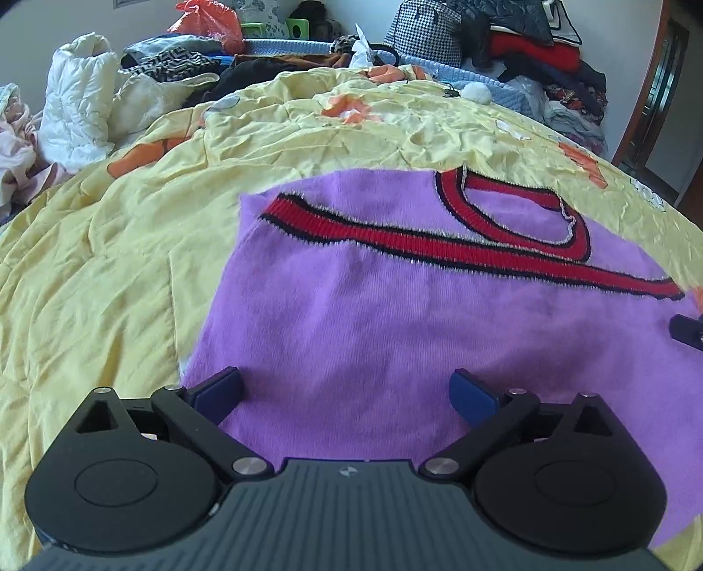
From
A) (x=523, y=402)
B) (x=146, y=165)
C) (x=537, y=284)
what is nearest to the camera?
(x=523, y=402)

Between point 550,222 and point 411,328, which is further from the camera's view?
point 550,222

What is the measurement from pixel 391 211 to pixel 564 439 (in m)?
0.215

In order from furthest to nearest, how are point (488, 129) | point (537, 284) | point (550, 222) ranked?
point (488, 129), point (550, 222), point (537, 284)

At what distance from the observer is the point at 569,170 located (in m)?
0.394

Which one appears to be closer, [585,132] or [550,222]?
[550,222]

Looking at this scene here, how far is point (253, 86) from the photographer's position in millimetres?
422

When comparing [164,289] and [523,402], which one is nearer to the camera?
[523,402]

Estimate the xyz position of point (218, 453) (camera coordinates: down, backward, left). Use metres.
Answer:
(0.034, -0.062, 0.028)

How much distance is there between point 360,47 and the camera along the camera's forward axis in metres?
0.592

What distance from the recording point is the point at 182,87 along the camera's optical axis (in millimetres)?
412

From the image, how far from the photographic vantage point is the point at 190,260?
21.0 centimetres

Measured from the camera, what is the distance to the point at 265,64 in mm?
505

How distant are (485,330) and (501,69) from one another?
6.286 feet

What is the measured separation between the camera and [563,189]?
345 mm

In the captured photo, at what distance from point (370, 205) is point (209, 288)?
135 millimetres

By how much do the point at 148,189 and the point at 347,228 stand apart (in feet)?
0.604

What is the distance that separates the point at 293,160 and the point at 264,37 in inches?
76.20

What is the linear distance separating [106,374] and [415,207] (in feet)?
0.832

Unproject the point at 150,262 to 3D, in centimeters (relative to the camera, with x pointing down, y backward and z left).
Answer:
(-2.4, -20.5, 14.1)

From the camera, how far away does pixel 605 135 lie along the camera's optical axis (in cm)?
149.6

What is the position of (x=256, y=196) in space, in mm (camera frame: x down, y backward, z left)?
(-77, -240, 70)

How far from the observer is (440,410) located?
0.156 m
